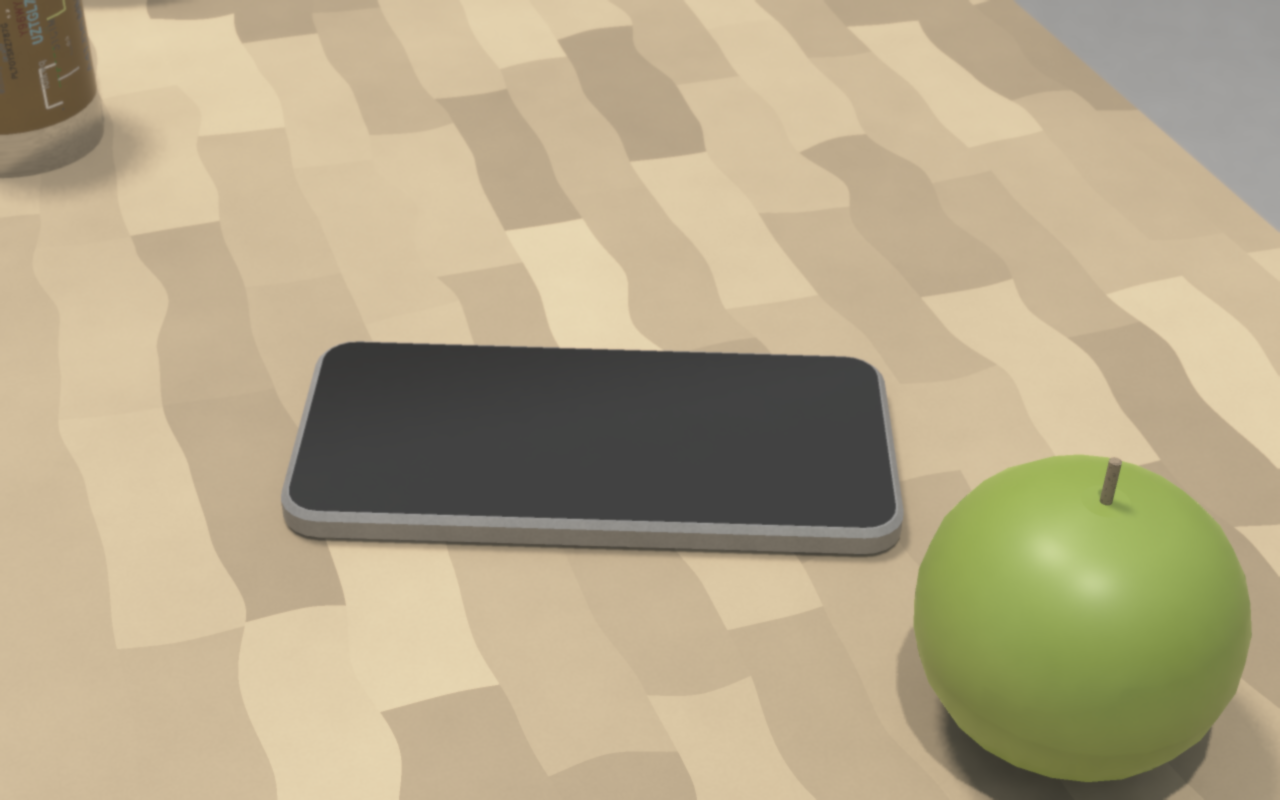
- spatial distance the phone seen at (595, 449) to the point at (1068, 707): 14.7 centimeters.
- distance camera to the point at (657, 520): 43.2 centimeters.
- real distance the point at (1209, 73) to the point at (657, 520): 177.6 centimeters.
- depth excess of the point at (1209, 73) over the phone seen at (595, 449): 159.2 centimeters.
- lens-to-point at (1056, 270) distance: 53.7 centimeters.
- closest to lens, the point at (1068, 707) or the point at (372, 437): The point at (1068, 707).
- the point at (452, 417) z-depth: 46.1 centimeters.
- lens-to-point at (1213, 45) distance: 210.0 centimeters.
